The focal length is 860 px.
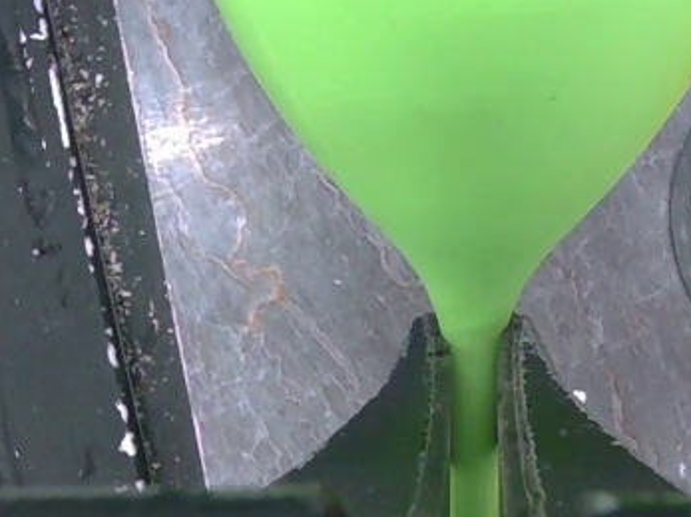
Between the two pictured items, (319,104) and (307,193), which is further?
(307,193)

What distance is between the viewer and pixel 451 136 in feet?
0.32

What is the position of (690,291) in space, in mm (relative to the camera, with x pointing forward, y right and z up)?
(355, 149, -15)

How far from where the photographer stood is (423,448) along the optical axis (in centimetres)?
8.8

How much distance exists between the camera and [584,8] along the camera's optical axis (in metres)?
0.08

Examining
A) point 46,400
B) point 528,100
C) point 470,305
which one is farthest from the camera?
point 46,400

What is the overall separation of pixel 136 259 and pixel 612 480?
0.28 m

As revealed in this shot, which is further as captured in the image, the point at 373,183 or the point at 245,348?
the point at 245,348

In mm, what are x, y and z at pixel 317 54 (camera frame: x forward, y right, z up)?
(97, -3, 23)

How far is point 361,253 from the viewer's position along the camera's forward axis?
34.8 cm

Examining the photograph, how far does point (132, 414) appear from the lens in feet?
1.10

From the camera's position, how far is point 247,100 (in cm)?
35.2

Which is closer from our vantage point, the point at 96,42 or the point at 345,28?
the point at 345,28

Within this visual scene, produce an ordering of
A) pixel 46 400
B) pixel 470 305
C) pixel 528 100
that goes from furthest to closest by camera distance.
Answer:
pixel 46 400, pixel 470 305, pixel 528 100

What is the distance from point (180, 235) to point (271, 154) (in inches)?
1.87

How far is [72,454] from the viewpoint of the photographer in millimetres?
330

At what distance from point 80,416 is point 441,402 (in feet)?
0.84

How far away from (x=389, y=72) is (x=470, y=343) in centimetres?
4.5

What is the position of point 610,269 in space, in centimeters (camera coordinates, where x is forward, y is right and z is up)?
(35.6, 11.4, -0.5)

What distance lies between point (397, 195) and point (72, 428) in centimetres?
25.6

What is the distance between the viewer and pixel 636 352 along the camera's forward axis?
352 millimetres

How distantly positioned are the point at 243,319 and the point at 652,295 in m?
0.17

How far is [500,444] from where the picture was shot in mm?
88
